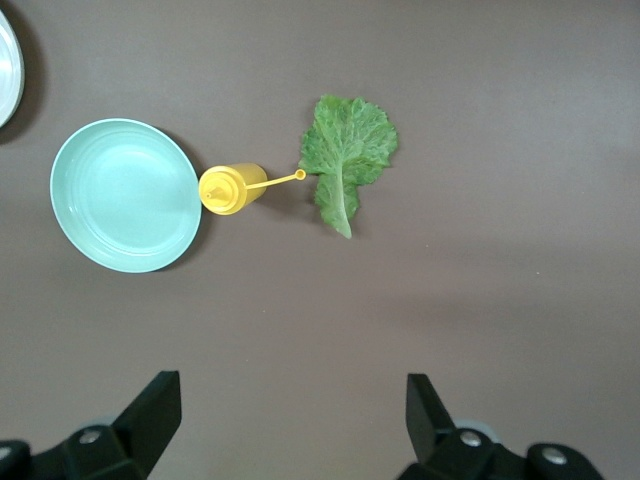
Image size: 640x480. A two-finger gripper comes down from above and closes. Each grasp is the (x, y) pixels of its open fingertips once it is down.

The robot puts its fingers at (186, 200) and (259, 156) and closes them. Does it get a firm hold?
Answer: Yes

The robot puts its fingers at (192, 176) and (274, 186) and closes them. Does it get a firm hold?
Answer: Yes

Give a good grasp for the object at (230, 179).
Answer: [[215, 155], [240, 220]]

